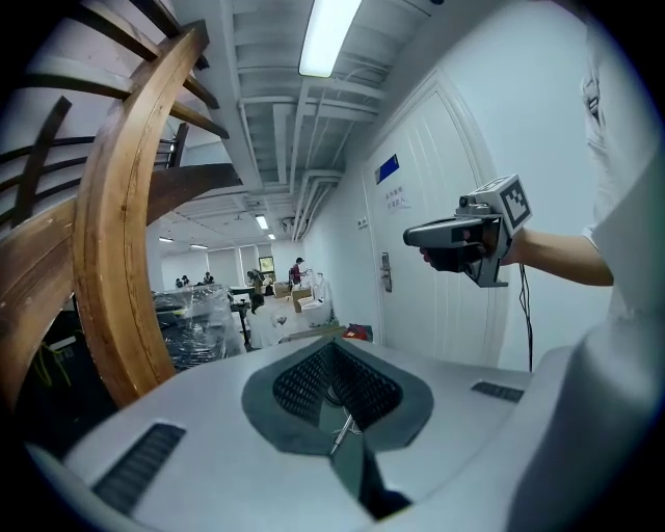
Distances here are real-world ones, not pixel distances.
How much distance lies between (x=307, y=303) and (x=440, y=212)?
341.7cm

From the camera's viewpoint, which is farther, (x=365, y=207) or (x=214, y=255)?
(x=214, y=255)

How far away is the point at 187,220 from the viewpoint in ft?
9.174

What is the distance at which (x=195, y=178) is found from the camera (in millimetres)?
693

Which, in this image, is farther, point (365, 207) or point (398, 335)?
point (365, 207)

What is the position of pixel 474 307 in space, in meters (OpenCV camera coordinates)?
(0.702, 0.217, 0.596)

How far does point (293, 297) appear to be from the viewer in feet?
13.999

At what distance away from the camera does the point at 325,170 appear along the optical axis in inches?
70.50

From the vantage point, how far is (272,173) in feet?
6.790

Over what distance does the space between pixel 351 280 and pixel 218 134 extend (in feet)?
6.854

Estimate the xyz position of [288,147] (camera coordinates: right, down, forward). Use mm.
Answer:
(-435, -1185, 1358)

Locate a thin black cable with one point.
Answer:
(531, 326)

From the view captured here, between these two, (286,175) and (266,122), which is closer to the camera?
(266,122)

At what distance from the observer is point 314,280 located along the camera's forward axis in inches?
172.89

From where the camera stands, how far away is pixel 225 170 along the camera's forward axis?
48.24 inches

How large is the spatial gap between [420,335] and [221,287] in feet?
4.848

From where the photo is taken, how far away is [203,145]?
1.816 m

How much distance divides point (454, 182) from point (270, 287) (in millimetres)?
4938
